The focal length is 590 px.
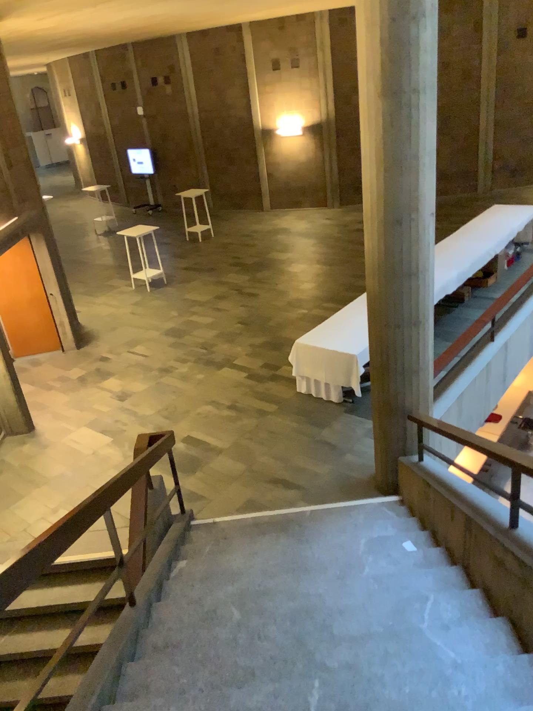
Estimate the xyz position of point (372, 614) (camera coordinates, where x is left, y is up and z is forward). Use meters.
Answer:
(-0.57, -1.42, 3.13)

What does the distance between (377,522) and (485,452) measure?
1.76 m

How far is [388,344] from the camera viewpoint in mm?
4742

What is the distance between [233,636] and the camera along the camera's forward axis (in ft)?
10.2

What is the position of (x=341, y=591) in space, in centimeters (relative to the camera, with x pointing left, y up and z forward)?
(-45, -143, 344)

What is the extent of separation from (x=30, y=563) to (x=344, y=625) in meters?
1.70

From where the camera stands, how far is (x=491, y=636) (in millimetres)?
2775

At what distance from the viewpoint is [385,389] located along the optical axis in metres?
4.93

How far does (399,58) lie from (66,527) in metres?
3.49

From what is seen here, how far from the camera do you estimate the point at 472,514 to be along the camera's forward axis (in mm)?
3318

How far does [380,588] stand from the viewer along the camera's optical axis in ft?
11.3

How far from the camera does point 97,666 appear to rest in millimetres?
2652

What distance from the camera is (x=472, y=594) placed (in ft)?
10.7

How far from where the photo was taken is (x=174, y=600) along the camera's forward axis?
11.9 feet

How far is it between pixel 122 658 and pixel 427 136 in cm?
377

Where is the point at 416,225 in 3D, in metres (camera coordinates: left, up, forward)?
(-1.12, 0.91, 4.36)

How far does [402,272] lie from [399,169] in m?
0.77

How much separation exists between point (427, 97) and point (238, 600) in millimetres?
3495
